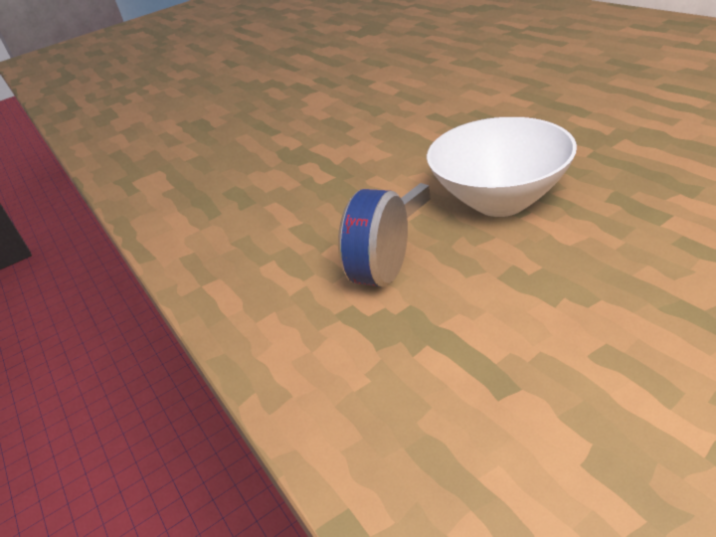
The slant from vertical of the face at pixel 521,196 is 31°.
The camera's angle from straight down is 53°.
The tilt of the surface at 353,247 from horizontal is 65°.
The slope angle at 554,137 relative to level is 66°.
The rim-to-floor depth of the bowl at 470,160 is 5.9 centimetres.
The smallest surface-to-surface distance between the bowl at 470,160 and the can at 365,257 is 4.7 centimetres.
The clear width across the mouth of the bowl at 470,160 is 13.4 centimetres.
